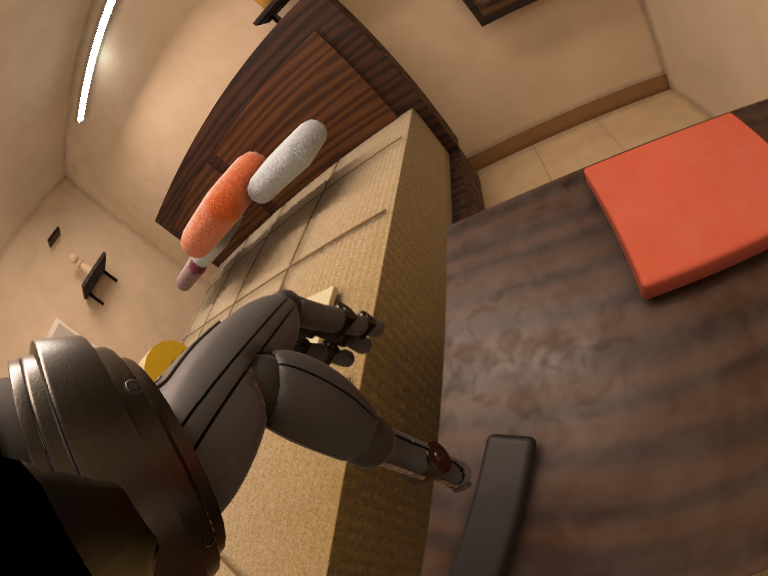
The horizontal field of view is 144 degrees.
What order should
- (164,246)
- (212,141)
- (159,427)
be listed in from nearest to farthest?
(159,427) → (212,141) → (164,246)

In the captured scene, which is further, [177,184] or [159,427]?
[177,184]

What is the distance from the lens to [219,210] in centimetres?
103.3

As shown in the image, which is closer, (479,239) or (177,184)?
(479,239)

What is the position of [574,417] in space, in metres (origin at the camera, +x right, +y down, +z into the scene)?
(0.172, 0.117, 0.222)

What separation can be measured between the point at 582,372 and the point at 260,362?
11.06 inches

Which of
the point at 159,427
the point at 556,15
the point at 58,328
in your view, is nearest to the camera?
the point at 159,427

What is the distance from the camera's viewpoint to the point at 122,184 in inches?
77.34

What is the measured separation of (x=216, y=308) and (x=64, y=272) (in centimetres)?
213.3

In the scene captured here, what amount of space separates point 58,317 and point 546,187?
11.477 feet

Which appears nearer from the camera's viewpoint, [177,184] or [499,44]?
[499,44]

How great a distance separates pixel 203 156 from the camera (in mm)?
1521

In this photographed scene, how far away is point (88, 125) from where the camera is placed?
1.428 m

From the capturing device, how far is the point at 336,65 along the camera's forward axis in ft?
3.512

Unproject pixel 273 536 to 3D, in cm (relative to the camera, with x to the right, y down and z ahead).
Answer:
(-20.0, 45.0, 40.0)

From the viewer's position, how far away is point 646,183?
24.5cm

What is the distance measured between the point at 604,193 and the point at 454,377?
284 mm

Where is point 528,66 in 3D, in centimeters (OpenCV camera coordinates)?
(69.6, -106.7, 108.6)

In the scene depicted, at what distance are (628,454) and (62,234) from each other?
3.832 meters

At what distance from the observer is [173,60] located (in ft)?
3.776

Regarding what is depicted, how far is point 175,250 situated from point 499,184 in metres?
3.032

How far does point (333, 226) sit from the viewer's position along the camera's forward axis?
969 mm

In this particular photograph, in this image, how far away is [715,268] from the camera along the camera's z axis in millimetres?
165
